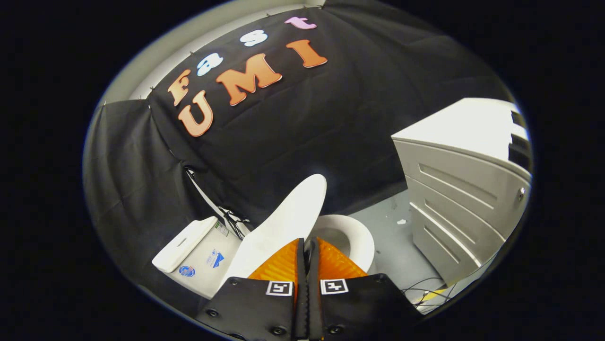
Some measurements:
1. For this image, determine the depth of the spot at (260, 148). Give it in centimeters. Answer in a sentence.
The spot at (260, 148) appears at a camera distance of 105.9 centimeters.
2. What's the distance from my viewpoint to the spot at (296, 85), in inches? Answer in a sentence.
The range from the camera to the spot at (296, 85) is 33.8 inches.
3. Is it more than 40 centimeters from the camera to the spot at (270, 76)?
yes
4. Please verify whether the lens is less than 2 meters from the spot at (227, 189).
yes
